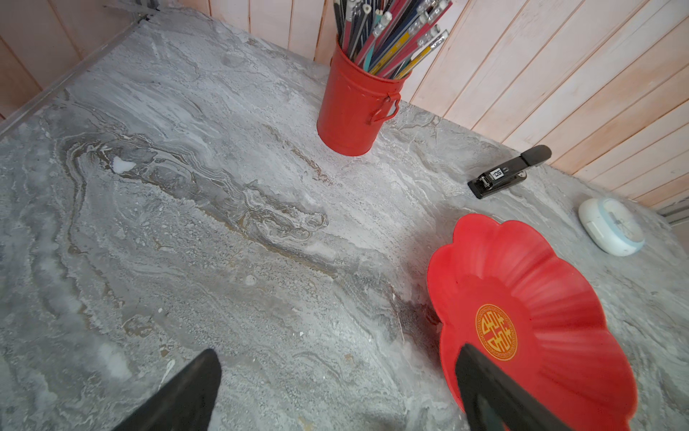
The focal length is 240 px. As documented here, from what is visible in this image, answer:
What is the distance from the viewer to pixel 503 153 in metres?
0.466

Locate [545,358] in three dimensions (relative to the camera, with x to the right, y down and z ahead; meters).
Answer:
(0.250, 0.154, 0.290)

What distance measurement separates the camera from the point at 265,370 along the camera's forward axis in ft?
0.693

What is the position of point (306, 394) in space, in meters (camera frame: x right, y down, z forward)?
(-0.028, 0.142, 0.212)

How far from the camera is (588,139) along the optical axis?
0.484 meters

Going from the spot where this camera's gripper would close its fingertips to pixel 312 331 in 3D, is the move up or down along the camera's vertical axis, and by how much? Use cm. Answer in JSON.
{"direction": "down", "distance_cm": 4.9}

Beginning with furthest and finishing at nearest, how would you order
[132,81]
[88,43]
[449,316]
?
[88,43]
[132,81]
[449,316]

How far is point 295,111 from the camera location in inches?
14.02

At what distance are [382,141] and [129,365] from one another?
376 mm

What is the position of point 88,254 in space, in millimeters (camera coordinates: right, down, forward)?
(-218, 27, 211)

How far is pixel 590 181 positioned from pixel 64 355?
2.940 feet

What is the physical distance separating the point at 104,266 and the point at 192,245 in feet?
0.222

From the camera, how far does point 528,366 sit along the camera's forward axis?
283 millimetres

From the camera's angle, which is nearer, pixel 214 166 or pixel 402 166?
pixel 214 166

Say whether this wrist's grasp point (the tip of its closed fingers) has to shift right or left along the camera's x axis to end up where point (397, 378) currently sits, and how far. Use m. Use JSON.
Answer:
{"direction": "right", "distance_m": 0.060}

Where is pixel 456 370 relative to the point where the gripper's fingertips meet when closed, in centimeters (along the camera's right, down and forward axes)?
(4.7, 0.4, 0.1)

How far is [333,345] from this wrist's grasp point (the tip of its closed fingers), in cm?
15.4

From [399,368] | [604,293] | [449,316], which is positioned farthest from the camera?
[604,293]

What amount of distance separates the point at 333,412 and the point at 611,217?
543 millimetres

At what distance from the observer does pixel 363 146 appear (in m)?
0.336

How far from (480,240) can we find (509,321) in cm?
10.3

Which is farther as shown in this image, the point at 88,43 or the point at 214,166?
the point at 88,43

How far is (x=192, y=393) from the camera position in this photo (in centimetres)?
7.5

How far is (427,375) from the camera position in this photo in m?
0.248

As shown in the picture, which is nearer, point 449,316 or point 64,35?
point 449,316

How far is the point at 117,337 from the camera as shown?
0.193 metres

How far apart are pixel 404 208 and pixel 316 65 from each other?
0.282 metres
